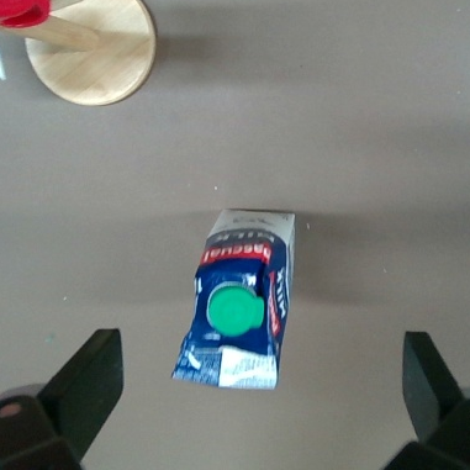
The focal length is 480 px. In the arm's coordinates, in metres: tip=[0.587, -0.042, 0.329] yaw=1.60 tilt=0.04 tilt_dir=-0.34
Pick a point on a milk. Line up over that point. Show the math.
Milk: at (244, 290)
Where the gripper would land: (287, 198)
Gap right in the picture: about -0.024 m
Gap up in the picture: about -0.026 m
Picture right, in the arm's axes = (cos(yaw), sin(yaw)) = (cos(1.60), sin(1.60)) = (-0.029, 1.000)
Picture up, in the arm's axes = (-sin(yaw), cos(yaw)) = (-1.000, -0.029)
Move = gap right * picture right + gap up * picture up = -0.024 * (-0.029, 1.000) + (-0.026) * (-1.000, -0.029) = (0.027, -0.023) m
Goal = tip + move = (0.587, -0.042) + (0.027, -0.023) = (0.614, -0.065) m
Length of the move = sqrt(0.027^2 + (-0.023)^2) = 0.035 m
Lined up already (within 0.02 m)? 0.035 >= 0.02, so no
